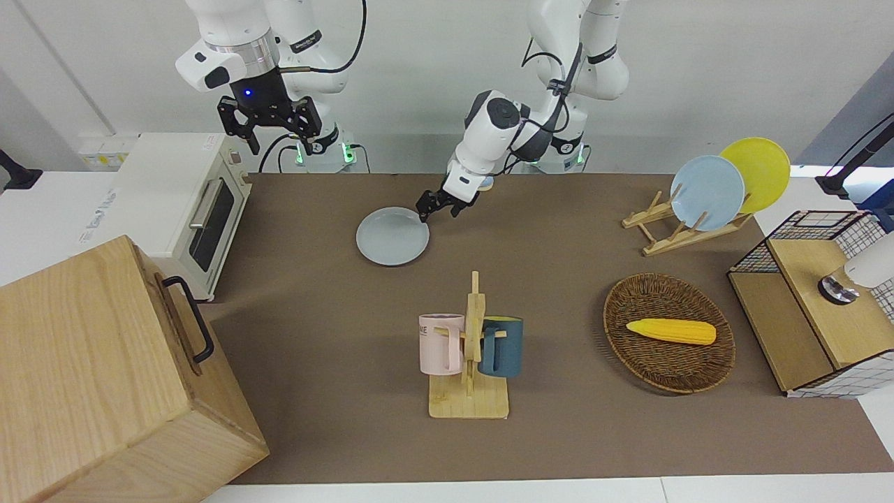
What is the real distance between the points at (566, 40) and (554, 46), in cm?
2.4
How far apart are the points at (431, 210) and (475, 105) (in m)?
0.257
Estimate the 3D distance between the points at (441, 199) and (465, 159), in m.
0.136
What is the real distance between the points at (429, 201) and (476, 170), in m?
0.141
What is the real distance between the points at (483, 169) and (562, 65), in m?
0.258
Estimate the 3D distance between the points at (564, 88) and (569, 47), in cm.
7.5
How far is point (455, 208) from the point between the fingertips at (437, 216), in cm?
5.0
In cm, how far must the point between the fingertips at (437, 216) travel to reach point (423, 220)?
5.0
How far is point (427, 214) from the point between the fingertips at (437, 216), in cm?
6.9
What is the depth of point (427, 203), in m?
0.953
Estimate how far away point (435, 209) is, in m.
0.983
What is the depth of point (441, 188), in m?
0.951
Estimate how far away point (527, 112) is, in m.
0.873
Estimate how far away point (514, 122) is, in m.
0.789
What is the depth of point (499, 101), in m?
0.794
